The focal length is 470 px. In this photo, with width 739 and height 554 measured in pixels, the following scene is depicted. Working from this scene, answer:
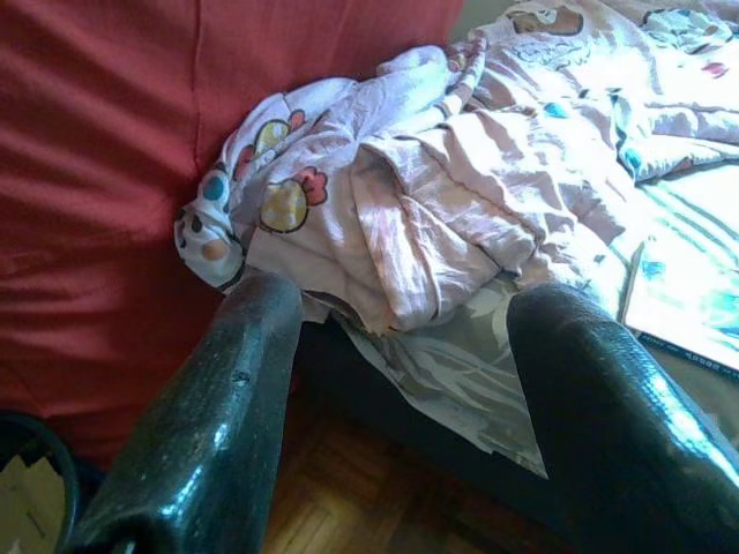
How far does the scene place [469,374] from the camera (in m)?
0.571

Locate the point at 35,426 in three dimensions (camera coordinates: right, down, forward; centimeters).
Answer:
(-39.6, 17.6, 54.2)

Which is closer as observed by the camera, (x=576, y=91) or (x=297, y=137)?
(x=297, y=137)

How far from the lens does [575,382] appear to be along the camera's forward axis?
0.072m

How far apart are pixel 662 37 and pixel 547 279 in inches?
35.67

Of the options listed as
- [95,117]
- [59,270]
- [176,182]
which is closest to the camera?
[95,117]

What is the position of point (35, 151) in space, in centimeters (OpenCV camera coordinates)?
(-27.3, -10.2, 37.4)

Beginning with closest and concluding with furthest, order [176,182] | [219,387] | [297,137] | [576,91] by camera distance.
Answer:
[219,387]
[176,182]
[297,137]
[576,91]

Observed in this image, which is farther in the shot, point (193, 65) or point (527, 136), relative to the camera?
point (527, 136)

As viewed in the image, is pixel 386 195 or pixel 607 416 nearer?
pixel 607 416

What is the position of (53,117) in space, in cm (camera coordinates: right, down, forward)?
(-25.6, -12.9, 37.0)

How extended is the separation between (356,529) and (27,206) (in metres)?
0.660

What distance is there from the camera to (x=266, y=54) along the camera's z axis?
56.0 centimetres

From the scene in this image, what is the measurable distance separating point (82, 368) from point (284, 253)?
0.274 meters

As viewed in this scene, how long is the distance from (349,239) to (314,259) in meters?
0.049

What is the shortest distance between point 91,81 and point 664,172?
731 millimetres

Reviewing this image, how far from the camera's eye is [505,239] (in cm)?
51.1

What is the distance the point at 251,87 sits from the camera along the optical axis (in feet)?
1.891

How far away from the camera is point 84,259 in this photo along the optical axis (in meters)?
0.479

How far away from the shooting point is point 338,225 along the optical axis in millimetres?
546

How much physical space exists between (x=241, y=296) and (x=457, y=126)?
1.812 feet

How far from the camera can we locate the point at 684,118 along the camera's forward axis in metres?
0.729

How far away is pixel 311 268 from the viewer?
1.832 ft
